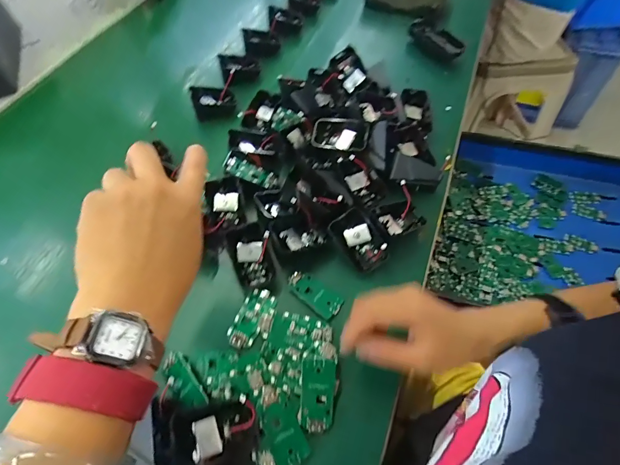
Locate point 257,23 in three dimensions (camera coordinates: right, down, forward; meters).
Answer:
(-0.104, -0.413, 0.709)

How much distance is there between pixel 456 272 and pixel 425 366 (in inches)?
19.92

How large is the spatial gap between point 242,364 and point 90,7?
83.3cm

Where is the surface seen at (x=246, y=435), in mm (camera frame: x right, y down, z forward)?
(-57, 180, 318)

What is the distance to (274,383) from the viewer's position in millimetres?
336

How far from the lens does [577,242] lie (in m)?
0.788

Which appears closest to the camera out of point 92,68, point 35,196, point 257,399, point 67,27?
point 257,399

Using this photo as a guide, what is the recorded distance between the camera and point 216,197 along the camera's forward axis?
44.8 cm

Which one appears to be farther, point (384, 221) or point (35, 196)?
point (35, 196)

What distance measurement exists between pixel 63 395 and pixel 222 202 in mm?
290

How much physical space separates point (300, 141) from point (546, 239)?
0.634 metres

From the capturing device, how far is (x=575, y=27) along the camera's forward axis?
123.6 cm

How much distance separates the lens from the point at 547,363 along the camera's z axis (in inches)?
9.10

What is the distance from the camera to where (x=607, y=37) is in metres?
1.352

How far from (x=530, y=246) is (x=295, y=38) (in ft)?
2.188

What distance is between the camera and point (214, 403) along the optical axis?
32.1 centimetres

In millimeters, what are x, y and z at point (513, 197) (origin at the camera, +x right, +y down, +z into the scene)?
(484, -83, 856)

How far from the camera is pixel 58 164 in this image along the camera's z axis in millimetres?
630

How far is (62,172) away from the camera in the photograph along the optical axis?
63.7cm

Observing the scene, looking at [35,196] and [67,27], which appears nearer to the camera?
[35,196]

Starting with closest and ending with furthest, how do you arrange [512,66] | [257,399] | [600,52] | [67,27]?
[257,399]
[67,27]
[512,66]
[600,52]

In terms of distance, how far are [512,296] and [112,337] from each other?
741 millimetres

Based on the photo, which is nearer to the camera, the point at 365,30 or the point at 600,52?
the point at 365,30
